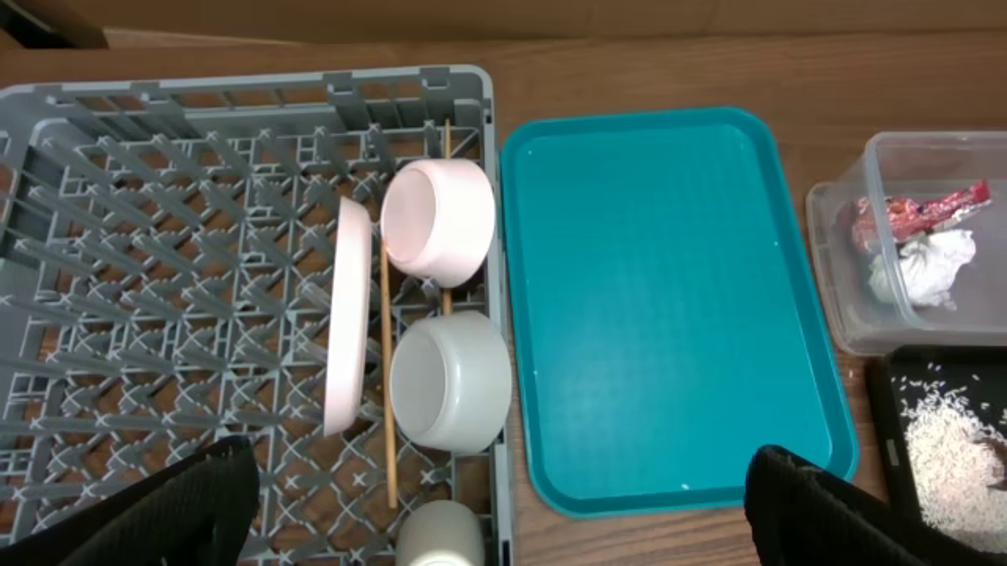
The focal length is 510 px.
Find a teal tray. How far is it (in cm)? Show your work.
Position in the image: (677, 362)
Edge pixels: (656, 113), (698, 507)
Size in the image = √((698 − 656)² + (507 − 113)²) = 396 px
Physical size ≈ 41.2 cm
Depth = focal length × physical size / size in the image = 510 × 41.2 / 396 = 53.1 cm
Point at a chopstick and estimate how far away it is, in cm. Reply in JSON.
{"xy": [389, 426], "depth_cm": 43.9}
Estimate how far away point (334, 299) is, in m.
0.314
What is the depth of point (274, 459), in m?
0.451
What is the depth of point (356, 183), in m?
0.555
